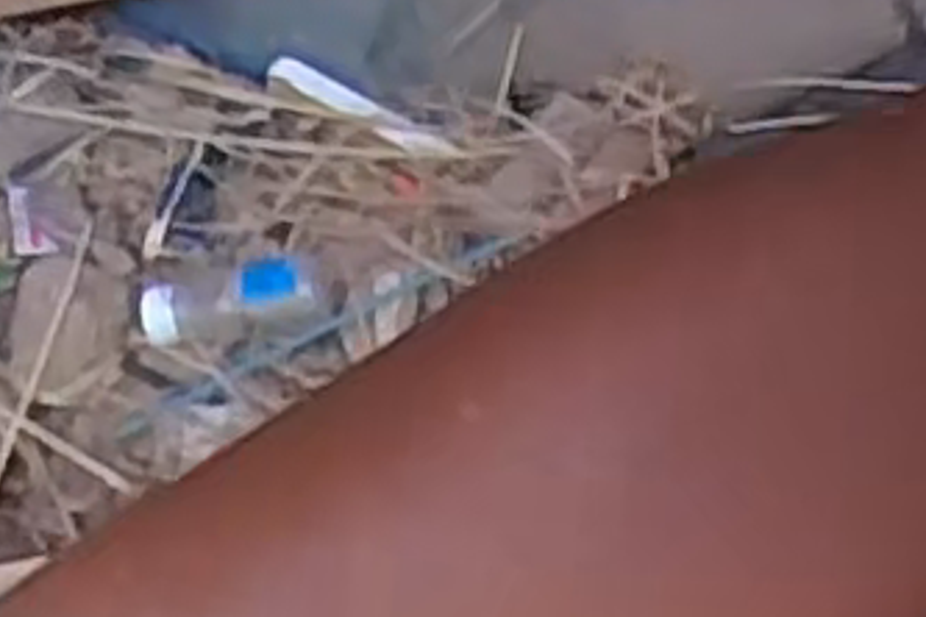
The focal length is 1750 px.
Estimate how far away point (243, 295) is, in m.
0.895
